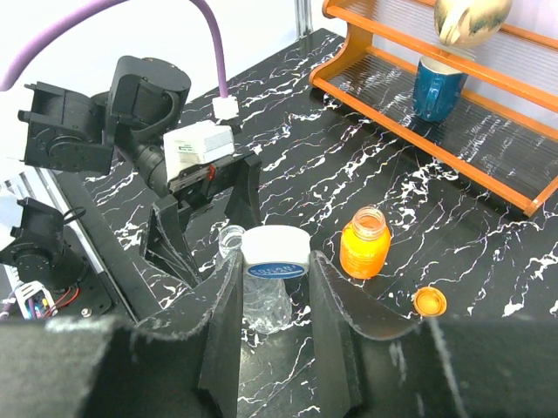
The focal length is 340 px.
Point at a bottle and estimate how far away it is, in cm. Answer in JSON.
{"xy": [364, 237], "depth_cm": 41.8}
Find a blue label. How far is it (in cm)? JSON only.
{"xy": [270, 270], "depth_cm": 14.4}
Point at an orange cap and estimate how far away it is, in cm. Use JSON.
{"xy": [431, 304], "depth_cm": 46.0}
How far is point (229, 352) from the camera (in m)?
0.10
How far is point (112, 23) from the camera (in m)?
0.64
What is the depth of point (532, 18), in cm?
52.4
